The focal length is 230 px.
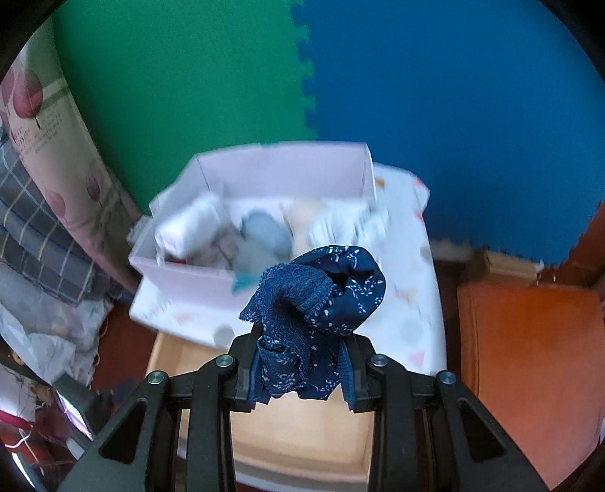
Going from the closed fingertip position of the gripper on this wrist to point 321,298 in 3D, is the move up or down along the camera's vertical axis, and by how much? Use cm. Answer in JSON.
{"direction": "up", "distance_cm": 2.1}

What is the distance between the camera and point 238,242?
0.297 metres

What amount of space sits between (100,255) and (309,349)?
2.214ft

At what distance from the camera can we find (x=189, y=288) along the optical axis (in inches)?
10.44

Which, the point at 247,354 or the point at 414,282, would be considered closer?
the point at 247,354

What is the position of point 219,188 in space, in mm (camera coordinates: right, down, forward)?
(-152, -128, 406)

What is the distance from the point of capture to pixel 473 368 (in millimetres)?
202

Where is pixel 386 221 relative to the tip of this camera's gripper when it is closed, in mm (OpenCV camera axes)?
(76, -68, 68)

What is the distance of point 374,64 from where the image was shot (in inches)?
11.16

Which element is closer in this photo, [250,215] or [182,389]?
[182,389]

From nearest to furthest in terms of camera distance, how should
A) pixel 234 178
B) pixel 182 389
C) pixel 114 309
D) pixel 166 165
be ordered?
pixel 182 389 → pixel 234 178 → pixel 166 165 → pixel 114 309

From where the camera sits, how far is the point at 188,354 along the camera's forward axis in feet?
1.336

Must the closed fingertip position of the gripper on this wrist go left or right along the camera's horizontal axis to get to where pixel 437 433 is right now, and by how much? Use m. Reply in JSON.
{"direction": "right", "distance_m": 0.042}

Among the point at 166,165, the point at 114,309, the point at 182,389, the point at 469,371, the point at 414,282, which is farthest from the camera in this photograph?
the point at 114,309

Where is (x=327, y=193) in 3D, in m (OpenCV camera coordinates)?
(0.047, -0.110, 0.395)

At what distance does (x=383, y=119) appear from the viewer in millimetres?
373

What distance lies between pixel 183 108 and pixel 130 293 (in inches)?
30.79

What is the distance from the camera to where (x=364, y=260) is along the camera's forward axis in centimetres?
8.8

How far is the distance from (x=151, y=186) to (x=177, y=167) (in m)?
0.156

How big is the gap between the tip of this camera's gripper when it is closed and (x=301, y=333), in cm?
4.1

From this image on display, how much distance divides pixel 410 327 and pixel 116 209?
0.832 metres

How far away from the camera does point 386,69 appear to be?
0.938ft

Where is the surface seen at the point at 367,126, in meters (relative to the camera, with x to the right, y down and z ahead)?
(0.133, -0.258, 0.397)

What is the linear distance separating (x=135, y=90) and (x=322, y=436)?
33.07 inches

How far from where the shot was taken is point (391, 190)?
1.327 feet

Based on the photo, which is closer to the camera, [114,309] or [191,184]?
[191,184]

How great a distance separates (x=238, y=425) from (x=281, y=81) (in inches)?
25.08
